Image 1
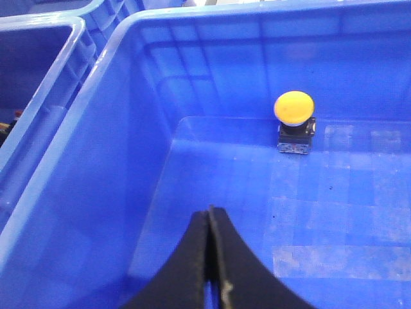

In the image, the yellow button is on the right.
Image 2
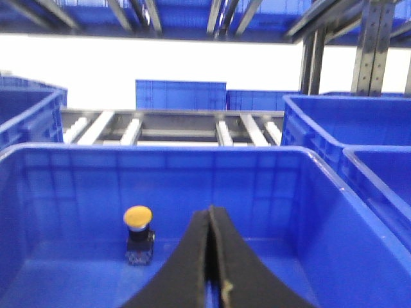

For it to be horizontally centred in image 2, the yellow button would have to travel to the right.
